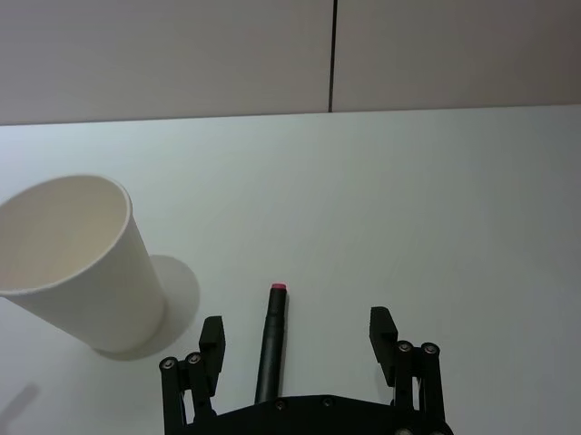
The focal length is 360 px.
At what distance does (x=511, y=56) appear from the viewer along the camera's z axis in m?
0.405

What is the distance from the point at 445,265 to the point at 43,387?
342 millimetres

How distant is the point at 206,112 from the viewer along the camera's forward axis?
1.538 ft

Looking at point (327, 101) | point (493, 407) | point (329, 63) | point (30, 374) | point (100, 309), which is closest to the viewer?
point (100, 309)

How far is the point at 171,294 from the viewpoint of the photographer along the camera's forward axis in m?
0.309

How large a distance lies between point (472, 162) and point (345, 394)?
28.8 centimetres

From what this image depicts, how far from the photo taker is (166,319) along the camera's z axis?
294 millimetres

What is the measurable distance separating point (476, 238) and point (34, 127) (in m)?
0.562

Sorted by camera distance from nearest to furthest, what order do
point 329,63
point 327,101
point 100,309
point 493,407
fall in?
point 100,309
point 493,407
point 329,63
point 327,101

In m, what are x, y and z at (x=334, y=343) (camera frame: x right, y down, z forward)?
(0.036, 0.100, 0.283)

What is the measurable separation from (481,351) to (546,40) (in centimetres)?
34.8

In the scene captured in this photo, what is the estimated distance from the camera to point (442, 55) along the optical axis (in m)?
0.407

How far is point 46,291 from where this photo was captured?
180mm

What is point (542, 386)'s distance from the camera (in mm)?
258

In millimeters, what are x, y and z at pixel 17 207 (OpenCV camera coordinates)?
(-167, -6, 219)

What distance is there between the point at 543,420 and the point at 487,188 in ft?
0.718

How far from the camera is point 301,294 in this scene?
0.309m

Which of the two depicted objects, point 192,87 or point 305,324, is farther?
point 192,87

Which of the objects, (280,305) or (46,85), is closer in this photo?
(280,305)

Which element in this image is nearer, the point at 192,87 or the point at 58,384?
the point at 58,384

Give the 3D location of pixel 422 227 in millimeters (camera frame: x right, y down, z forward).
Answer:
(131, 10, 348)

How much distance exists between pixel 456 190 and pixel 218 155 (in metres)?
0.267

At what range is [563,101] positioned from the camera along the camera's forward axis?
449mm
